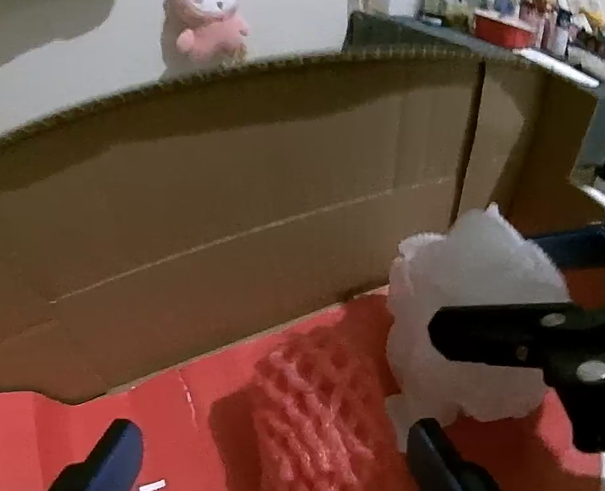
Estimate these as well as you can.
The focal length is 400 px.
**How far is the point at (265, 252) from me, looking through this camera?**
17.7 centimetres.

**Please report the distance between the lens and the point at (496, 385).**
13.5 centimetres.

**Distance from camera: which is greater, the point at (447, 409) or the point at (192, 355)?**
The point at (192, 355).

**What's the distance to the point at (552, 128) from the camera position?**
20.3 centimetres.

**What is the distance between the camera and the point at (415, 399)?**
16.3 centimetres.

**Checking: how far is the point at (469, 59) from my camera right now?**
16.2 centimetres.

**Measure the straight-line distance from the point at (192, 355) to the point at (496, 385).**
14.6 centimetres.

